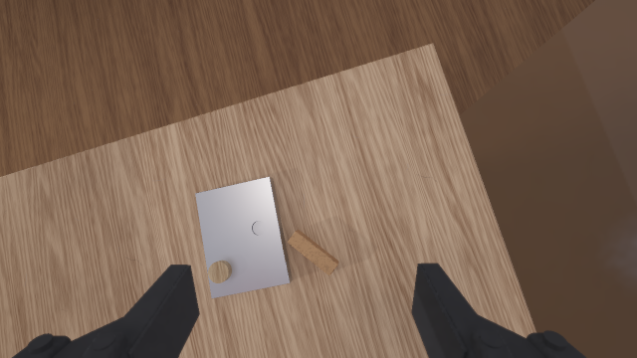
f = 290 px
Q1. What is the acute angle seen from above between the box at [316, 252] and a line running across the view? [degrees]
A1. 37

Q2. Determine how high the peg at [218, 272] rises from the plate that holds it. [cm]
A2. 1

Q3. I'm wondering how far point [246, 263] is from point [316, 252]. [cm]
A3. 8

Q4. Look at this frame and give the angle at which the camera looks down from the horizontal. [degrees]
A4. 82

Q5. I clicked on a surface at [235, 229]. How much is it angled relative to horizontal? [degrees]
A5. 0

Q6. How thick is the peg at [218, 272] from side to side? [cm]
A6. 2

